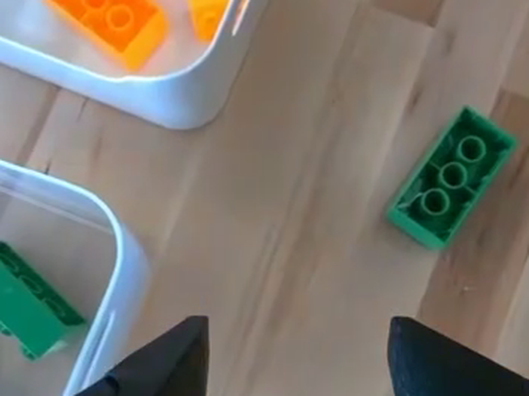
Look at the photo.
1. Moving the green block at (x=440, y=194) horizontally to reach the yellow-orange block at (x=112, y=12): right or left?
left
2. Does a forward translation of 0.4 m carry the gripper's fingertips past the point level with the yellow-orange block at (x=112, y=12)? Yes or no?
yes
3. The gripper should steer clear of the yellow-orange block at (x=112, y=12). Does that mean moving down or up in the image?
down
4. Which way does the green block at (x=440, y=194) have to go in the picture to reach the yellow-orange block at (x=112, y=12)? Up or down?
up
